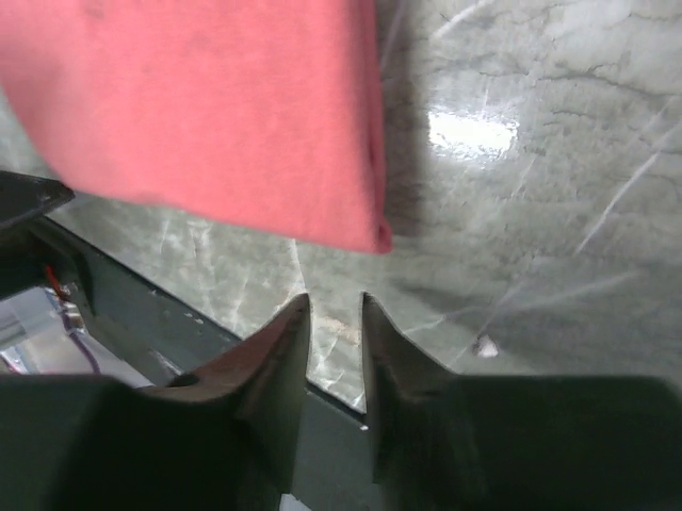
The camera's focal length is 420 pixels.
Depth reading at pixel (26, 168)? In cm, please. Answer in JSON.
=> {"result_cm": 36.1}
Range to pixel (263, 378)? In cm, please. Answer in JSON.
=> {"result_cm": 7.9}
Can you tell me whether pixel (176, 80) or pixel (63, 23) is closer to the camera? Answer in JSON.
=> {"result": "pixel (176, 80)"}
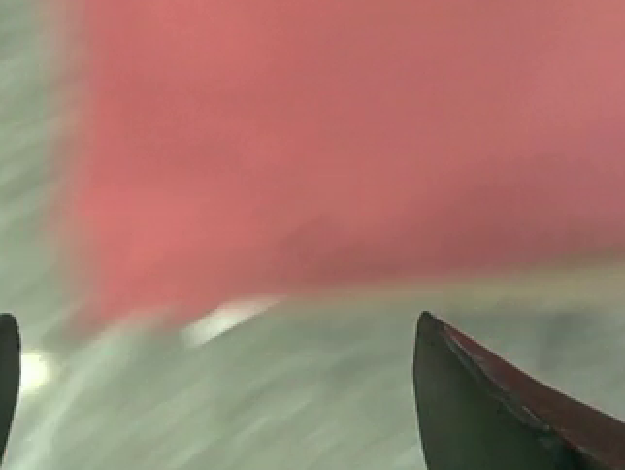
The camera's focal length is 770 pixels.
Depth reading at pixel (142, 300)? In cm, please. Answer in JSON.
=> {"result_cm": 33.7}
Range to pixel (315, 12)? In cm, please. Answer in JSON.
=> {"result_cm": 31.3}
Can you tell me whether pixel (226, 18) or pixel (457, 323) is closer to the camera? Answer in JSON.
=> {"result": "pixel (226, 18)"}
